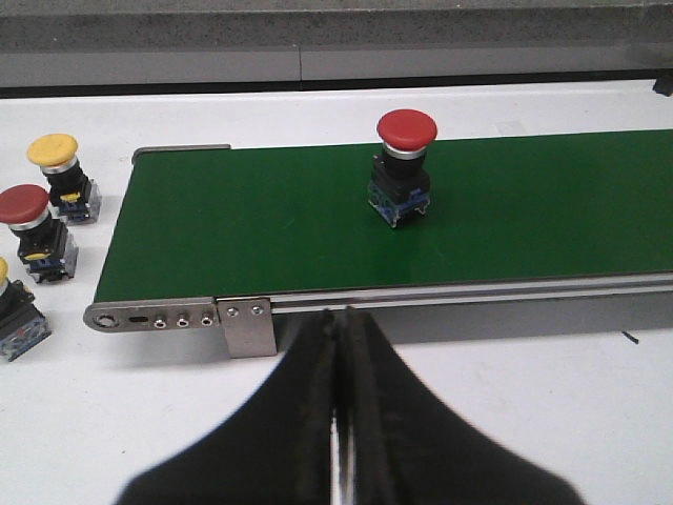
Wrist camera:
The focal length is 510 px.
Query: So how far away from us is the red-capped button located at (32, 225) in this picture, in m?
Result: roughly 0.374 metres
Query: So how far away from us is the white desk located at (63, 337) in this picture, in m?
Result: roughly 0.382 metres
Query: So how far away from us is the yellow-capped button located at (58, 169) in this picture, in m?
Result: roughly 0.415 metres
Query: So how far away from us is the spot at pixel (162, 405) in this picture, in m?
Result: roughly 0.348 metres
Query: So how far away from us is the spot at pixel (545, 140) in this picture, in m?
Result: roughly 0.435 metres
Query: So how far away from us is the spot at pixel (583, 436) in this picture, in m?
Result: roughly 0.336 metres
